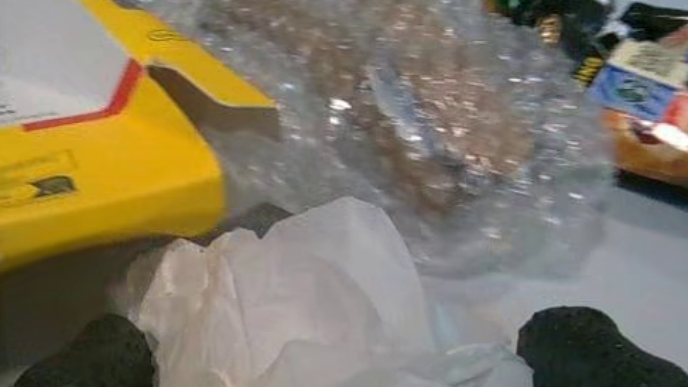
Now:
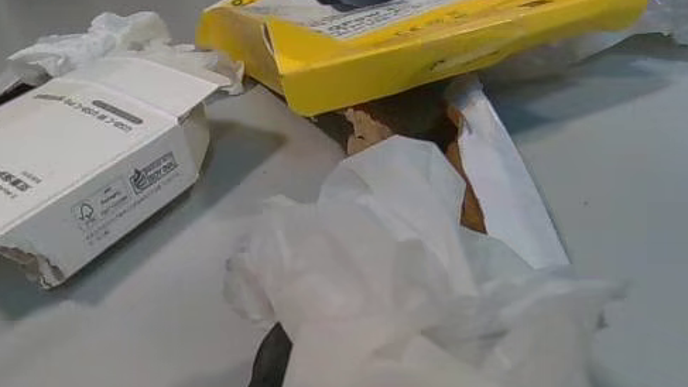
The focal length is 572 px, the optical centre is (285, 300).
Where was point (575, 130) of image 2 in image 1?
hidden
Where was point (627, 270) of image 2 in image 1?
out of view
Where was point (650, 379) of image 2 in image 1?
out of view
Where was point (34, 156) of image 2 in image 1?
out of view
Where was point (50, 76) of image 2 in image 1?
out of view
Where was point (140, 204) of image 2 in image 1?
out of view
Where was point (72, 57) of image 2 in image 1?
out of view
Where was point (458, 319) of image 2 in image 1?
out of view
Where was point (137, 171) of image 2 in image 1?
out of view
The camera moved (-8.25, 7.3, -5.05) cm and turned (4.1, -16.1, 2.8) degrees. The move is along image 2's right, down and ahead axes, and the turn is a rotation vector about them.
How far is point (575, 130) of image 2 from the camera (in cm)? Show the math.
Same point in image 1: hidden, so can't triangulate
Depth by eye ≈ 16.6 cm
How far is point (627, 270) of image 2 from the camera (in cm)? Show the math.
Same point in image 1: out of view, so can't triangulate
Depth by eye ≈ 12.0 cm
